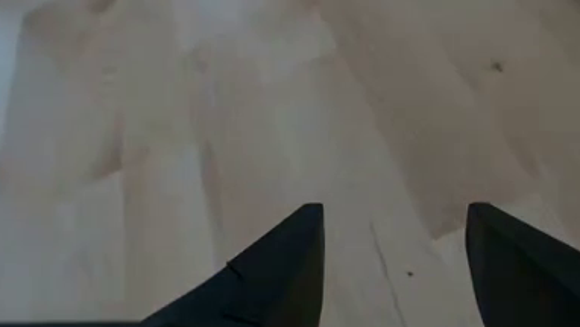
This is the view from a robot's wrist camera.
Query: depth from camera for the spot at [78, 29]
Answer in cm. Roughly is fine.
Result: 37 centimetres.
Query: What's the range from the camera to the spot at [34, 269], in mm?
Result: 257 millimetres.
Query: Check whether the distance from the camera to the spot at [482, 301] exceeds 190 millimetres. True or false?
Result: False.
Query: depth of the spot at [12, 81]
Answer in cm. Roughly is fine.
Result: 37 centimetres.
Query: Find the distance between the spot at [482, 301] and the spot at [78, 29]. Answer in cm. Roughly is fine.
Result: 36 centimetres.
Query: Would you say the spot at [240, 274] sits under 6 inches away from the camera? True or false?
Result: True.
